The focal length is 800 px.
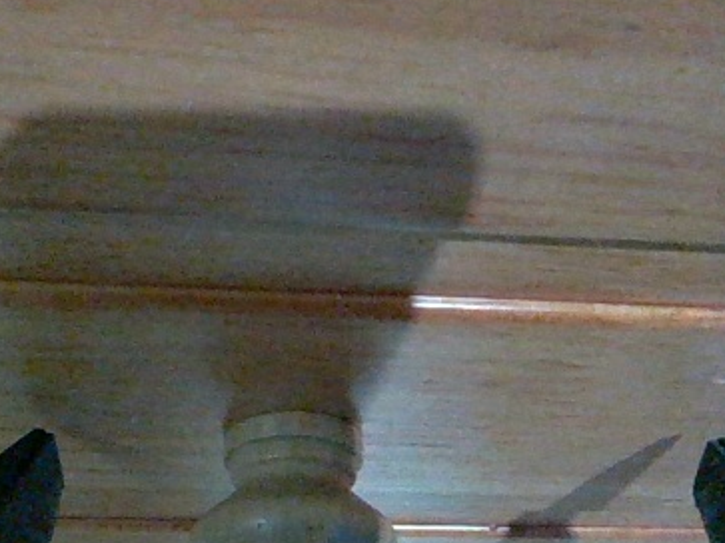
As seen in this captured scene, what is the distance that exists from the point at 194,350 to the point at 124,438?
2.3 cm

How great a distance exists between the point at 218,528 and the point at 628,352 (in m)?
0.050

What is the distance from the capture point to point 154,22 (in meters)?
0.054

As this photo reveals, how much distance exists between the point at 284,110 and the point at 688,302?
1.89 inches

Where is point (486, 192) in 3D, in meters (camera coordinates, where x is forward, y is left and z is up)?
(0.068, -0.010, 0.007)

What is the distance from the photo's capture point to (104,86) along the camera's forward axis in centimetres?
5.7

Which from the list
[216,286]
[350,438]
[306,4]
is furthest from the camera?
[350,438]

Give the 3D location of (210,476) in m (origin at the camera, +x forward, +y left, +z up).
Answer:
(0.106, 0.021, -0.028)

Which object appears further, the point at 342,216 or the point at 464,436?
the point at 464,436

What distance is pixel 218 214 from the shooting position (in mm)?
67

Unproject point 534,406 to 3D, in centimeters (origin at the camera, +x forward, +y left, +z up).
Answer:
(9.8, -2.1, -1.6)

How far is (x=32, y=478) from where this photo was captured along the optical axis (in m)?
0.085

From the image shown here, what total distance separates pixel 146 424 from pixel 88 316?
0.073 feet

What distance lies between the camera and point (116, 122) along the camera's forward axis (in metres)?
0.060

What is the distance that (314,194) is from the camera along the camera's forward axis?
0.218ft

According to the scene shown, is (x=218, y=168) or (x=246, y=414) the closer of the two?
(x=218, y=168)

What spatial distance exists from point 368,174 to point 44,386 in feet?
0.156

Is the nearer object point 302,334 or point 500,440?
point 302,334

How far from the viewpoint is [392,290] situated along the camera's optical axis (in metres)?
0.078

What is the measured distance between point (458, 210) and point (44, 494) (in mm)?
58

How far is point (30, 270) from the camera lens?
0.072m

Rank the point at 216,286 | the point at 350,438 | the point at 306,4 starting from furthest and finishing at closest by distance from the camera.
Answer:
1. the point at 350,438
2. the point at 216,286
3. the point at 306,4

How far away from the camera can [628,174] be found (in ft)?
0.222
